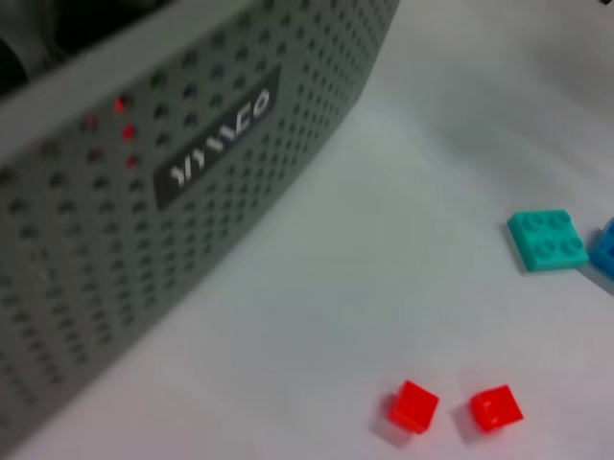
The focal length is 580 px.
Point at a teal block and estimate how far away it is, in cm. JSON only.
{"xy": [549, 243], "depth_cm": 30.6}
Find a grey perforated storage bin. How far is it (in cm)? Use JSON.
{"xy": [146, 153], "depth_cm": 15.2}
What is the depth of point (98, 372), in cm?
22.6
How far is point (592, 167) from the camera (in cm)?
35.7
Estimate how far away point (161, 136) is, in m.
0.153
